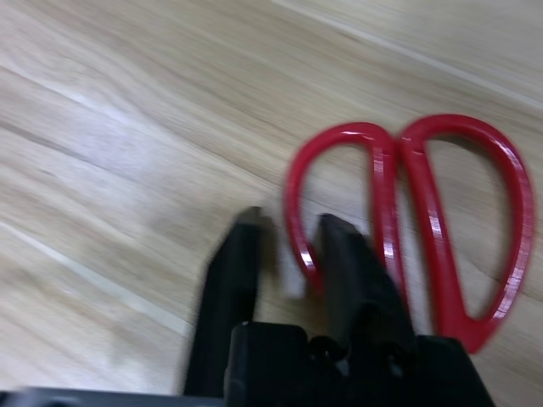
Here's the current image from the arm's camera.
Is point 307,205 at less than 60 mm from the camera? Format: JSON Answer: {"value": false}
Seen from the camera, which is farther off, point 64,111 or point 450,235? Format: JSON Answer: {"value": "point 64,111"}
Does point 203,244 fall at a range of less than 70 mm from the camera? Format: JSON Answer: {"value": false}
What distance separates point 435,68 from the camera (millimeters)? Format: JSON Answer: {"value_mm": 143}
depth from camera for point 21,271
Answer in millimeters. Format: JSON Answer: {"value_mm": 142}
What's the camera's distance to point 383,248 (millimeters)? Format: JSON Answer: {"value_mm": 126}
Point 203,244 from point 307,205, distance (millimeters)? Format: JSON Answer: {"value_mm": 45}
